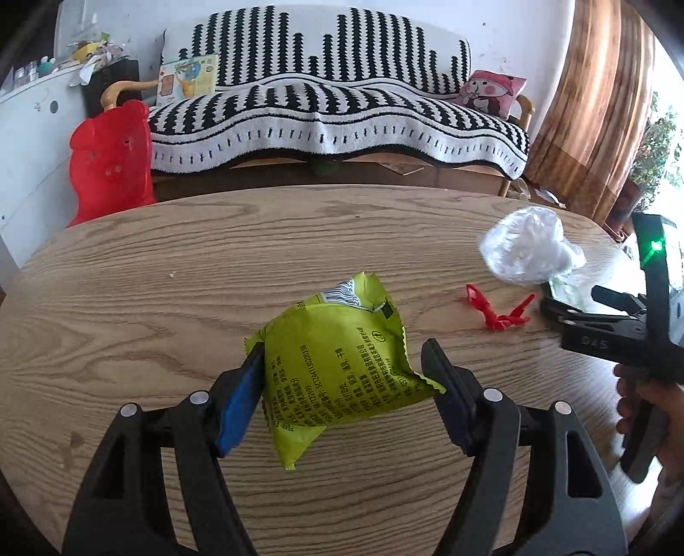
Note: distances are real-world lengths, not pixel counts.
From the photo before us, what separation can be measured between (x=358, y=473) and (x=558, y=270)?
24.1 centimetres

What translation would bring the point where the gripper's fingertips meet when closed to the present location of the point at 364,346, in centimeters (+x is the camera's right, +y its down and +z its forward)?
(0.8, -1.1, -4.3)

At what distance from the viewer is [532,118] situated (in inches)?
54.65

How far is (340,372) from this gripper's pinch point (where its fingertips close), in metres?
0.046

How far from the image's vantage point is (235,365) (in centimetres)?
14.5

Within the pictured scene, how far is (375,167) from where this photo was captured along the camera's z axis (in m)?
1.368

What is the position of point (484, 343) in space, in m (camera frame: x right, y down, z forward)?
(0.105, 0.049, 0.170)

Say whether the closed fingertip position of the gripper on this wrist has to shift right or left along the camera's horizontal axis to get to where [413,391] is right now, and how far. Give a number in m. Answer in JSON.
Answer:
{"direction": "right", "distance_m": 0.024}

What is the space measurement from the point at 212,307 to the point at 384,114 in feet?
2.444

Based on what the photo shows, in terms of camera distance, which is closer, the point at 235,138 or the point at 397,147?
the point at 235,138

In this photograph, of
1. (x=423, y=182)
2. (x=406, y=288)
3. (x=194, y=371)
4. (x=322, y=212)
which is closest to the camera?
(x=194, y=371)

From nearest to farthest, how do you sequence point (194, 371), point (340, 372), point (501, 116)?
point (340, 372) < point (194, 371) < point (501, 116)

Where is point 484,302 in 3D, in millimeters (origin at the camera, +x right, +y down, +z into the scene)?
(110, 19, 181)

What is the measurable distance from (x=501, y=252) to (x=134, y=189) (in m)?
0.812

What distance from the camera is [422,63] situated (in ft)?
3.114

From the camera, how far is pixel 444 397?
8.0 centimetres

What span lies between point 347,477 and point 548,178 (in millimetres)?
2349

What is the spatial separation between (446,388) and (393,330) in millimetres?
30

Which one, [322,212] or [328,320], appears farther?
[322,212]

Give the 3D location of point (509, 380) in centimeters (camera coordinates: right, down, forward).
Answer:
(11.9, 7.3, 14.9)

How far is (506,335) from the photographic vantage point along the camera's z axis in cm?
17.5

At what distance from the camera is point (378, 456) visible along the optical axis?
0.382 ft

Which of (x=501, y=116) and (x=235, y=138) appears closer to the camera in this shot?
(x=235, y=138)

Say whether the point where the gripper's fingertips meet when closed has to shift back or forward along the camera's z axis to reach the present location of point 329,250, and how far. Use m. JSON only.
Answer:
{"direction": "forward", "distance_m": 0.090}

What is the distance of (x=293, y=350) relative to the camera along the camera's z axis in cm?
9.2

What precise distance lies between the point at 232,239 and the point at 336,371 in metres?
0.180

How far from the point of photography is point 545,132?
1.373 metres
